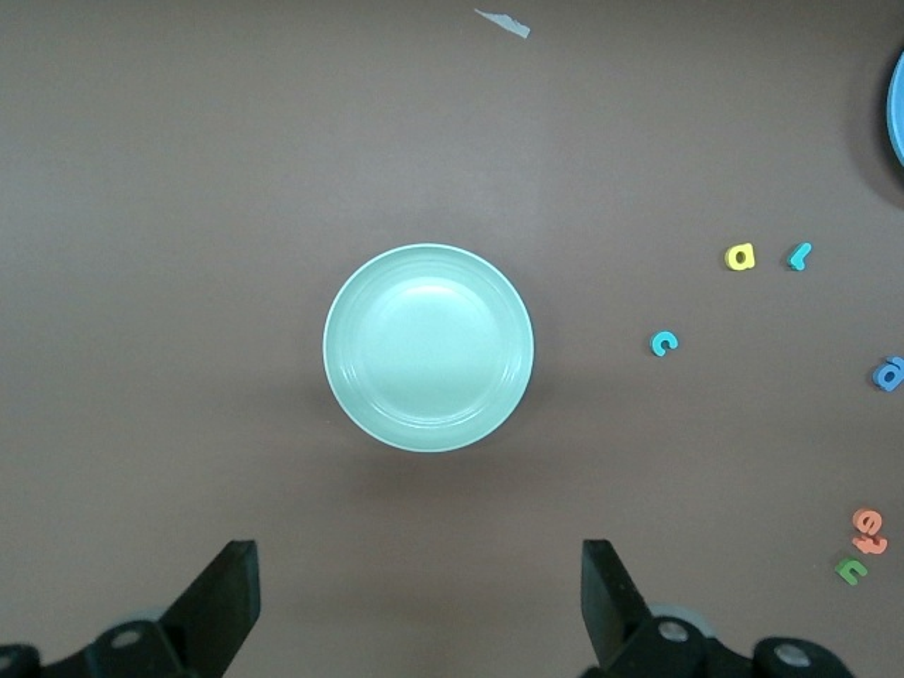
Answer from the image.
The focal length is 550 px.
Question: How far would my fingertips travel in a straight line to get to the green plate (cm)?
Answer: about 37.6 cm

